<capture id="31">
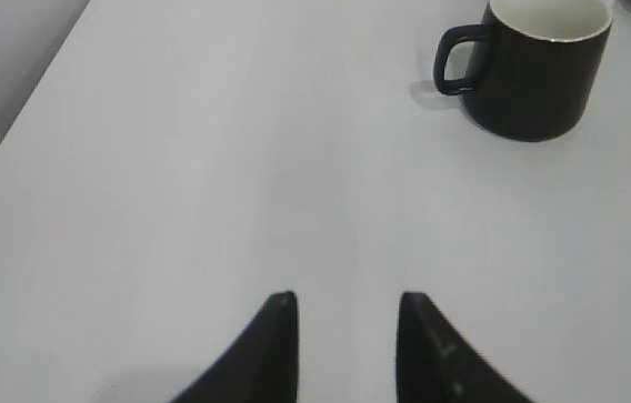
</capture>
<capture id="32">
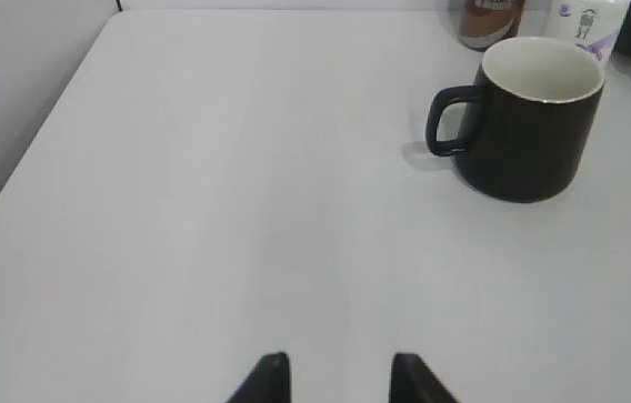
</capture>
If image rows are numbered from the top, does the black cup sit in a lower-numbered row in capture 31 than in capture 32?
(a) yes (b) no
a
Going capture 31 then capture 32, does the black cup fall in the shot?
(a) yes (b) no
a
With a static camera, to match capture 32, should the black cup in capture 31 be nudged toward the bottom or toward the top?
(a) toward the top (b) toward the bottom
b
